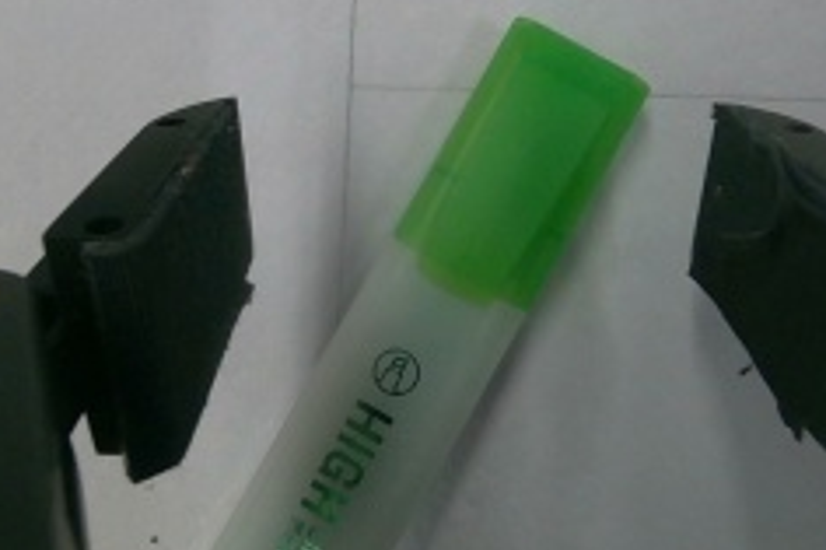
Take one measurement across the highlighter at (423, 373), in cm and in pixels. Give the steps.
Physical span ≈ 2.4 cm
Endpoints: (342, 328), (476, 403)
Apparent span = √((476 - 342)² + (403 - 328)²) = 154 px
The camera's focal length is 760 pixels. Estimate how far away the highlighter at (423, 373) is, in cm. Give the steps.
Depth = focal length × physical span / apparent span = 760 × 2.4 / 154 = 11.8 cm
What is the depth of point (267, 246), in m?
0.13
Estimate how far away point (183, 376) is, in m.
0.09
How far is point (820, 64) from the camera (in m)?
0.12
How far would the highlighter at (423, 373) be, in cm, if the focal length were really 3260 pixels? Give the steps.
Depth = focal length × physical span / apparent span = 3260 × 2.4 / 154 = 50.8 cm
